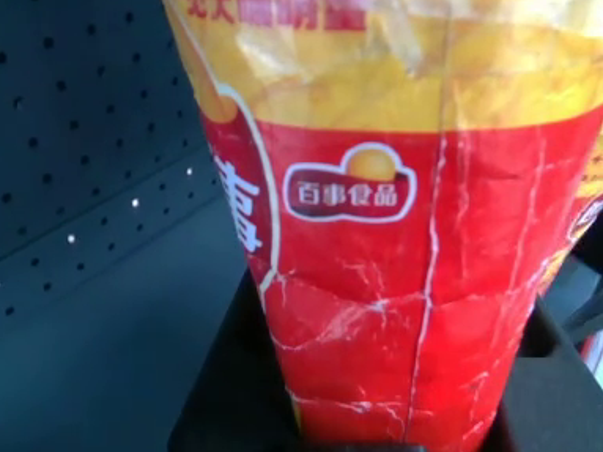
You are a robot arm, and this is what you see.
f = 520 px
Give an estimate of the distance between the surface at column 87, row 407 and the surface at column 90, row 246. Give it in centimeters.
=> 10.3 centimeters
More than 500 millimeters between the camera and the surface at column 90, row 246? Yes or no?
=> No
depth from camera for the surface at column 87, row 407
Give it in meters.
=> 0.293 meters
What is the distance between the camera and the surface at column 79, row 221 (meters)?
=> 0.330 meters
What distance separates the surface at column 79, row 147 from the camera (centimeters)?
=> 30.8 centimeters
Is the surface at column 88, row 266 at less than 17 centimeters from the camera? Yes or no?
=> No
